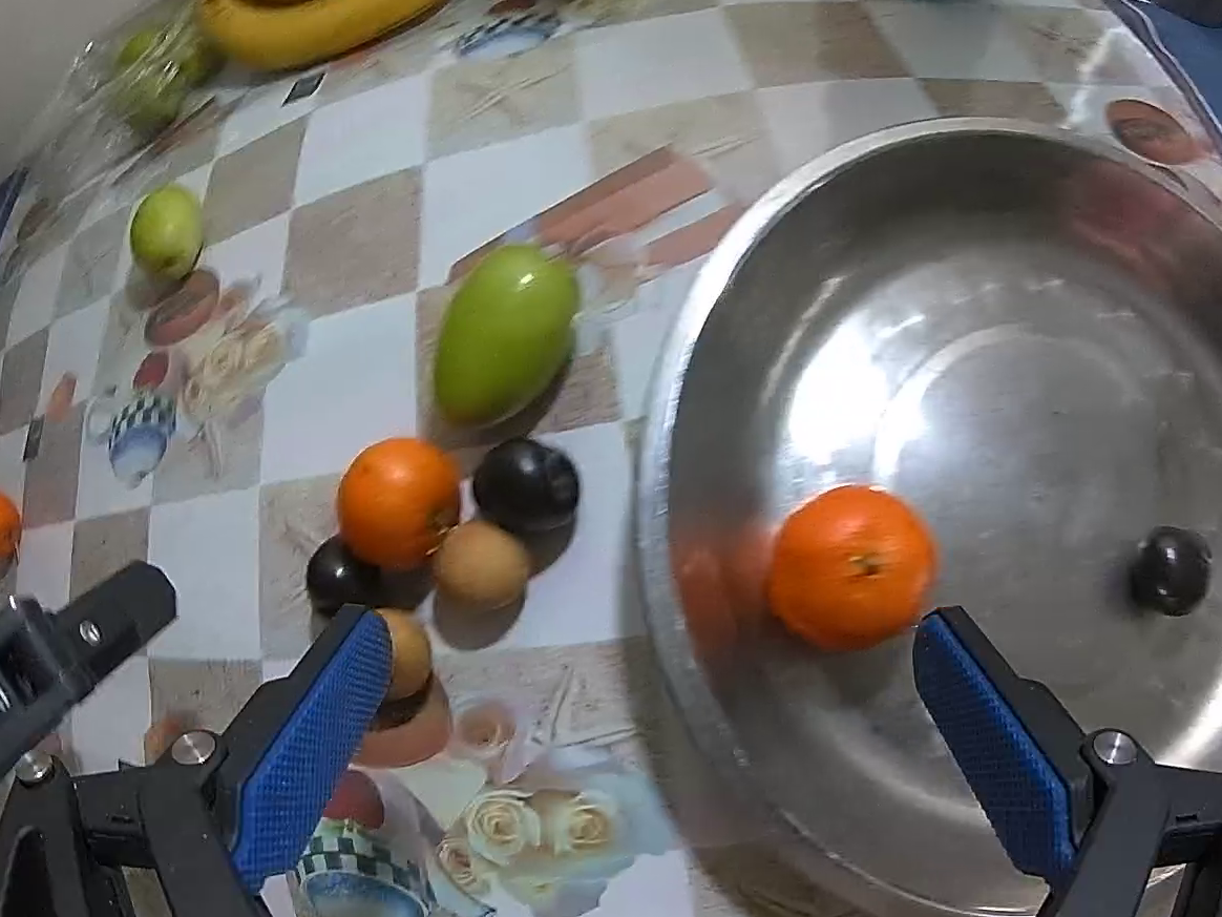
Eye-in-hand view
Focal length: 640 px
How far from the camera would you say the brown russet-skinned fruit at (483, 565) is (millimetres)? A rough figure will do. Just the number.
159

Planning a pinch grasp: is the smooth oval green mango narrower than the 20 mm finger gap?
no

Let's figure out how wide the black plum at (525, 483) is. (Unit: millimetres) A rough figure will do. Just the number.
30

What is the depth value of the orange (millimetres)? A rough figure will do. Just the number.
135

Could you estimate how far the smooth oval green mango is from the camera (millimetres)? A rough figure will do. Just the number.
168

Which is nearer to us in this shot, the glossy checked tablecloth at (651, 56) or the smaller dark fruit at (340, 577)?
smaller dark fruit

